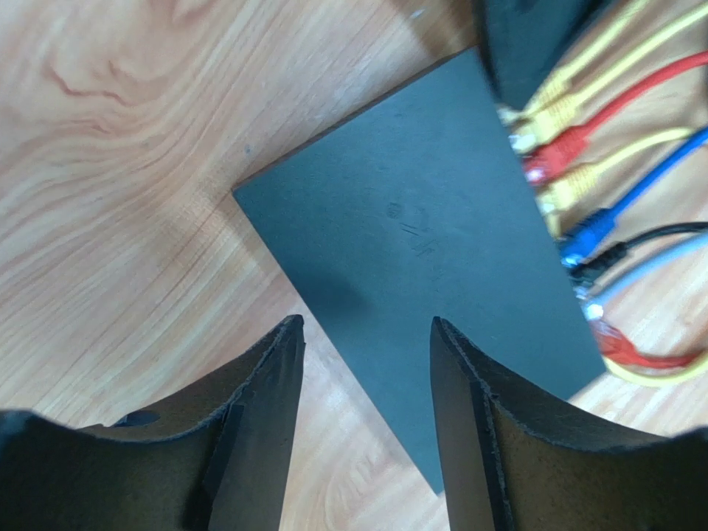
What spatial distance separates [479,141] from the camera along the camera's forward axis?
0.18 m

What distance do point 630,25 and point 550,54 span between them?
7.9 centimetres

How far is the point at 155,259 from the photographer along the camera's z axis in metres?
0.18

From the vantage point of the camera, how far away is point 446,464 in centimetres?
11.1

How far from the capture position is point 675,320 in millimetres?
259

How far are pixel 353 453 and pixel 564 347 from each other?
108 millimetres

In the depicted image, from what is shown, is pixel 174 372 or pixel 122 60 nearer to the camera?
pixel 122 60

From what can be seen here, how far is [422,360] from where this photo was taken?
0.636 feet

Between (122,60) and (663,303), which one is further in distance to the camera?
(663,303)

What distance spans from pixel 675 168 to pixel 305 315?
7.77 inches

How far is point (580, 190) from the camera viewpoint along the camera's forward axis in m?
0.21

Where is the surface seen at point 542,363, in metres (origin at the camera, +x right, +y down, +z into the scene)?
(0.083, 0.043, 0.208)

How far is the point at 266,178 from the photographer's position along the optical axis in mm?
162

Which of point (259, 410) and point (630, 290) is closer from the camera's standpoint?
point (259, 410)

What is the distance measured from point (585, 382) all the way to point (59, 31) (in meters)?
0.25

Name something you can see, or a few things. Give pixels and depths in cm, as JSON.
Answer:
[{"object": "switch", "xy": [421, 255], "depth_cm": 18.2}]

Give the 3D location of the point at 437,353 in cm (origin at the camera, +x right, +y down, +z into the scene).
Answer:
(2.3, 2.4, 13.0)

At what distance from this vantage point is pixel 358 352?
0.612 feet
